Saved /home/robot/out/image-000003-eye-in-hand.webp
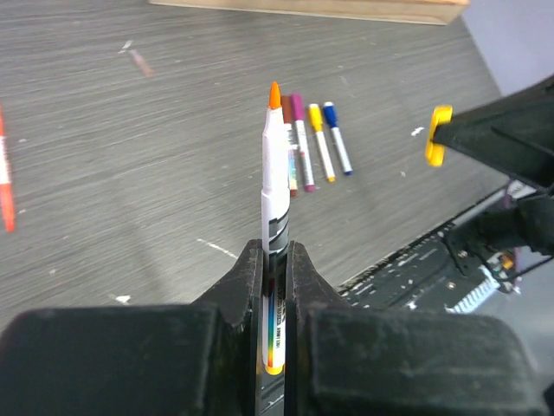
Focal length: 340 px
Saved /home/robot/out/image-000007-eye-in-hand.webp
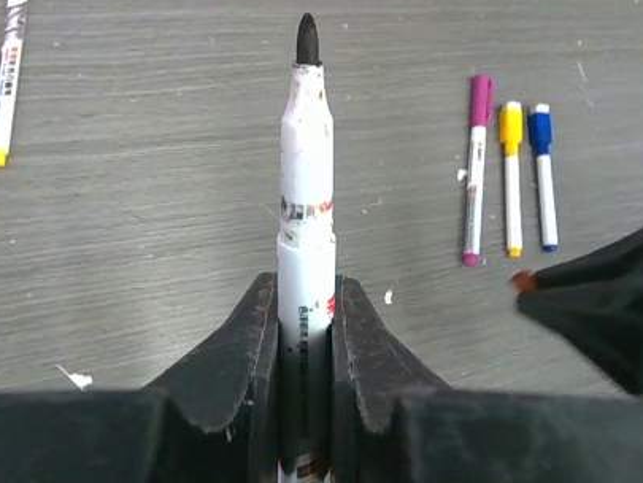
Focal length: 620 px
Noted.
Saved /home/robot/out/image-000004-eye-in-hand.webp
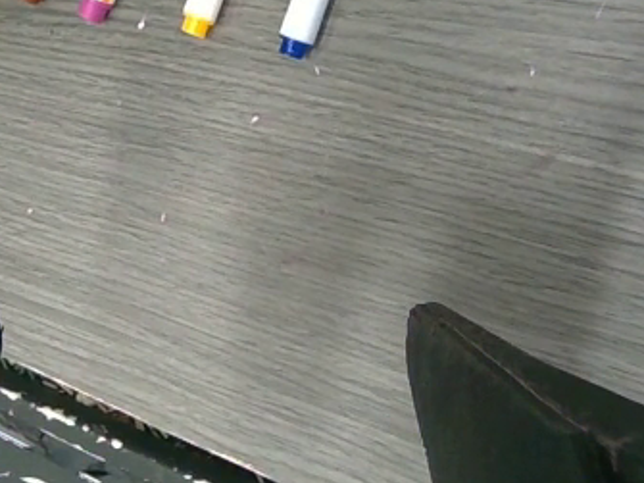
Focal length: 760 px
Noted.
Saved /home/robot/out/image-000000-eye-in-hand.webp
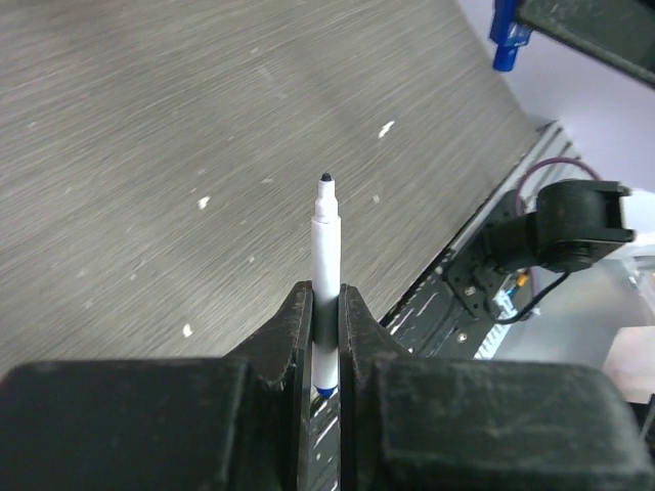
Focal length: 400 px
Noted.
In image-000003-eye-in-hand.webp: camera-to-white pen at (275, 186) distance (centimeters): 11.4
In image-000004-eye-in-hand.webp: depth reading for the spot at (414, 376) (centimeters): 14.9
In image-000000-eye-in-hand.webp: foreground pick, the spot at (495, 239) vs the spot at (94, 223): spot at (94, 223)
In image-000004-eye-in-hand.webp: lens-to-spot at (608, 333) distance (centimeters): 19.7
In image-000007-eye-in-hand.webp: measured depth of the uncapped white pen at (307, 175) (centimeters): 9.8
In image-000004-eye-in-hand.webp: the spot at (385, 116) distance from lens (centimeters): 20.8
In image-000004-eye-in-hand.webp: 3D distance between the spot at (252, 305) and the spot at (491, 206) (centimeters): 7.5
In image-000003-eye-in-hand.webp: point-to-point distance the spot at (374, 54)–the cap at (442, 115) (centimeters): 38.8
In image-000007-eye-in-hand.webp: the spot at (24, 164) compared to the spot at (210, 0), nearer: spot at (24, 164)
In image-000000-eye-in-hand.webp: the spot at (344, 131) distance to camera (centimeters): 43.2
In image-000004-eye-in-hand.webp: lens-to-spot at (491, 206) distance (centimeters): 20.2
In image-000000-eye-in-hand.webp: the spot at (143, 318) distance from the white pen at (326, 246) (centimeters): 22.8
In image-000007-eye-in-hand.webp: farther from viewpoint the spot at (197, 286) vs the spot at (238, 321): spot at (197, 286)
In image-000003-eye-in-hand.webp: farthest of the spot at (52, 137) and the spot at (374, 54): spot at (374, 54)
